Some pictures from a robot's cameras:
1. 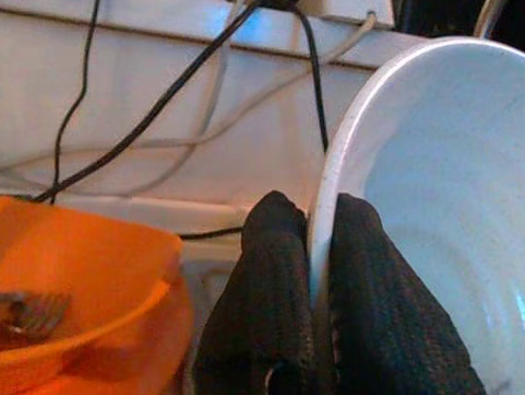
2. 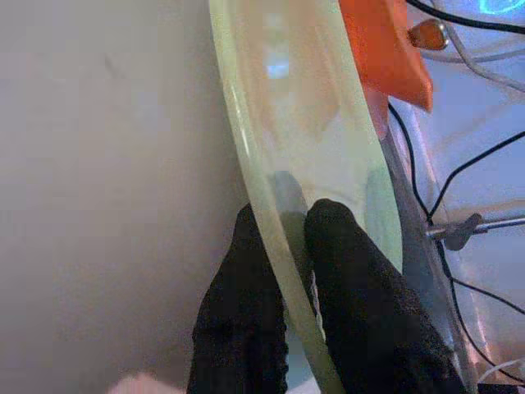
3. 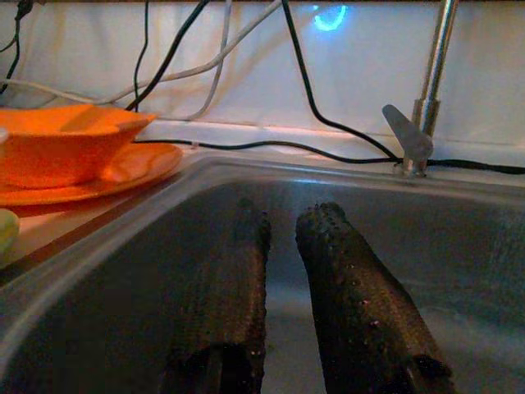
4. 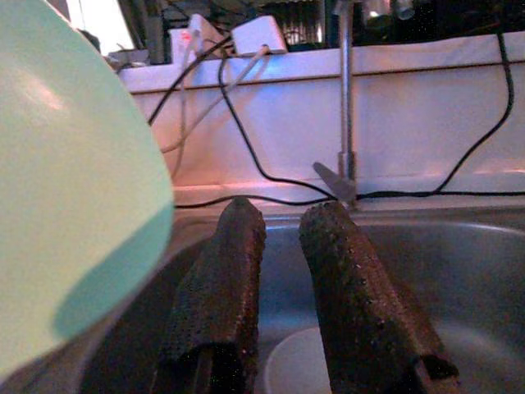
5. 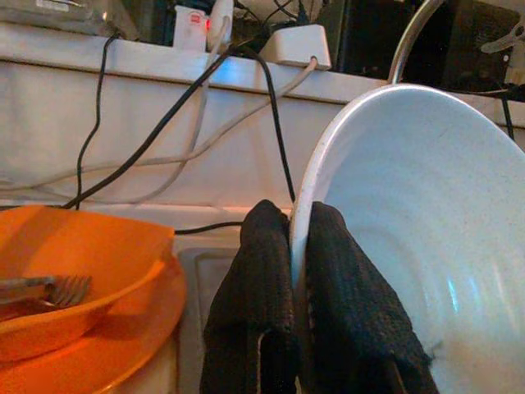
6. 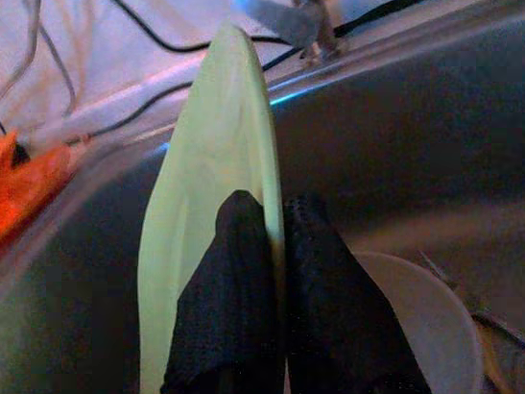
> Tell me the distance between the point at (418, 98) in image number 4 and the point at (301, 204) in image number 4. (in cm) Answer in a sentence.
In the real scene, the point at (418, 98) in image number 4 and the point at (301, 204) in image number 4 are separated by 24.1 cm, point to point.
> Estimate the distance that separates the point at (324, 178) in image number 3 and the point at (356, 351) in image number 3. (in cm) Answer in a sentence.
A string stretched from the point at (324, 178) in image number 3 to the point at (356, 351) in image number 3 would measure 33.2 cm.
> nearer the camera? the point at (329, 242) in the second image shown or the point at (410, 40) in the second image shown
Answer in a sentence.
Between the point at (329, 242) in the second image shown and the point at (410, 40) in the second image shown, the one closer to the camera is the point at (329, 242) in the second image shown.
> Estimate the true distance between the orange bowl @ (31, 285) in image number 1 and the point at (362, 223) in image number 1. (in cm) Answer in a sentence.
The Euclidean distance from the orange bowl @ (31, 285) in image number 1 to the point at (362, 223) in image number 1 measures 28.1 cm.
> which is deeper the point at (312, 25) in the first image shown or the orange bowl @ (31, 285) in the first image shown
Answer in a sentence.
Between the point at (312, 25) in the first image shown and the orange bowl @ (31, 285) in the first image shown, the one lying at greater depth is the point at (312, 25) in the first image shown.
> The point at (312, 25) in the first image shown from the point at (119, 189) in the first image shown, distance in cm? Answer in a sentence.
As the crow flies, the point at (312, 25) in the first image shown to the point at (119, 189) in the first image shown is 25.1 cm.
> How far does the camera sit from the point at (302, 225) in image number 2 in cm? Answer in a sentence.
The depth of the point at (302, 225) in image number 2 is 8.6 cm.
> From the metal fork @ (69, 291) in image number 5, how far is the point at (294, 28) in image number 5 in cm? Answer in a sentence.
Measured in 3D, the distance from the metal fork @ (69, 291) in image number 5 to the point at (294, 28) in image number 5 is 36.3 cm.
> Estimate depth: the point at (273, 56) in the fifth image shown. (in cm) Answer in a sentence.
The point at (273, 56) in the fifth image shown appears at a camera distance of 40.7 cm.
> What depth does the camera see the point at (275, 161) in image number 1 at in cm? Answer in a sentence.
The point at (275, 161) in image number 1 lies at roughly 47.3 cm from the camera.
